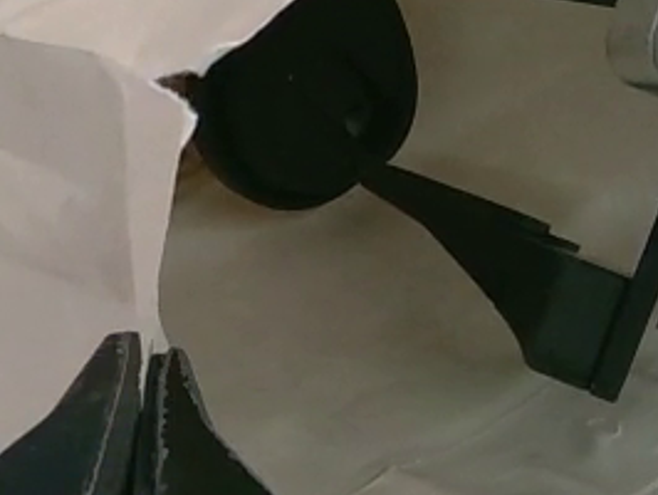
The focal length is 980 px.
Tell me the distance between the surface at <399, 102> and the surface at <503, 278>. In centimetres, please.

Close to 14.0cm.

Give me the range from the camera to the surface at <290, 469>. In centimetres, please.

About 27.4cm from the camera.

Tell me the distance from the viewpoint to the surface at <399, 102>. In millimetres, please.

Its depth is about 349mm.

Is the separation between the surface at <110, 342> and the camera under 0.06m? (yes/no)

no

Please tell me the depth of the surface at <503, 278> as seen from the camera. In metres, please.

Somewhere near 0.223m.

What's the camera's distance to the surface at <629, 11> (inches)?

Approximately 8.2in.

